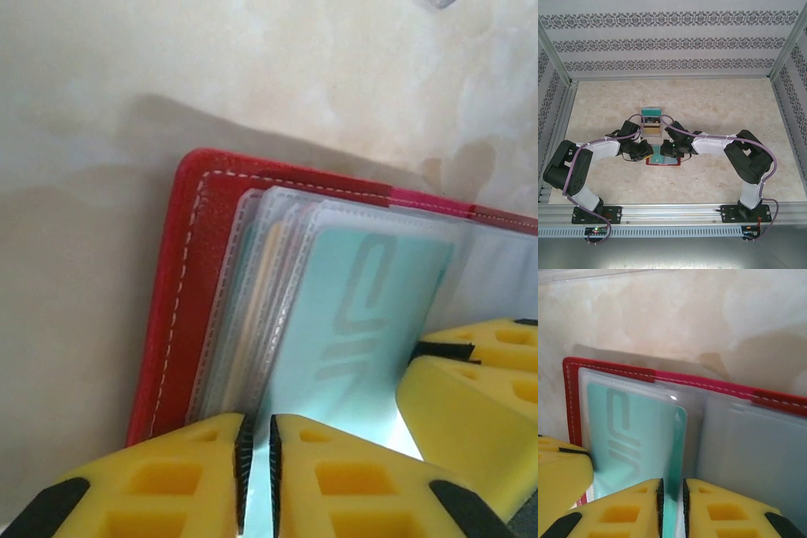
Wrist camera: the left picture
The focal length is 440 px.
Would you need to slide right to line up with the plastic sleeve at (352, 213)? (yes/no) yes
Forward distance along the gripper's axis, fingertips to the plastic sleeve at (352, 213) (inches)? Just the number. 0.5
